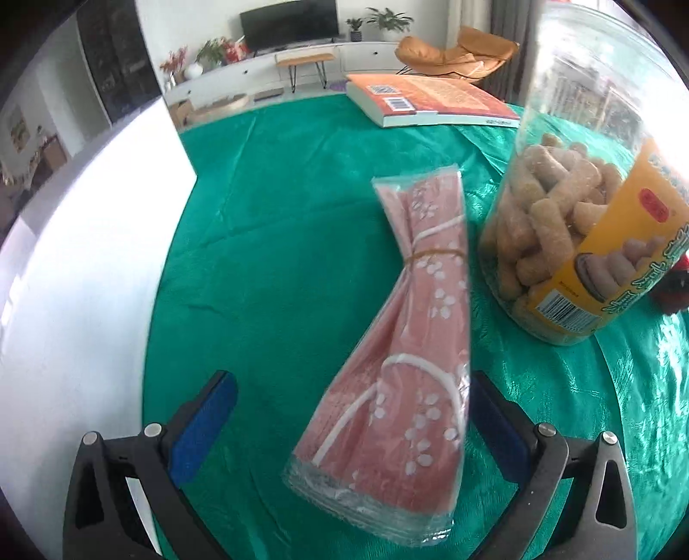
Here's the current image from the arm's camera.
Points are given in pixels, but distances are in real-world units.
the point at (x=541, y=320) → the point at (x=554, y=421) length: 5.5 cm.
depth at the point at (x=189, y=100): 163.1 cm.
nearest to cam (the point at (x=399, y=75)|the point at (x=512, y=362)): The point at (x=512, y=362).
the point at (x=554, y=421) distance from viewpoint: 9.5 cm.
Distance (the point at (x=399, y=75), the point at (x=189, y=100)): 256.2 cm.
